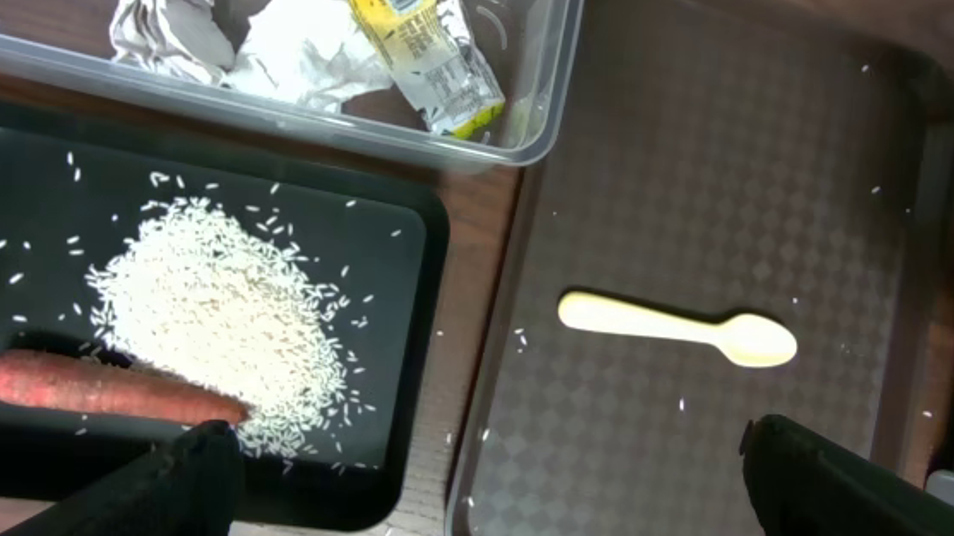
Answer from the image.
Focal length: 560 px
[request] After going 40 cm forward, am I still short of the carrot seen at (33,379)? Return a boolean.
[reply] False
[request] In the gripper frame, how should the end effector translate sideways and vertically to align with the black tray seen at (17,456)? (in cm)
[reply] Left by 25.3 cm / down by 15.7 cm
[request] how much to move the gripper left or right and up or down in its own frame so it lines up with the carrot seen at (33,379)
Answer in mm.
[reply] Left by 232 mm / down by 110 mm
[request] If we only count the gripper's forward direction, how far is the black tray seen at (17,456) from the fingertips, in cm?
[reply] 14.5 cm
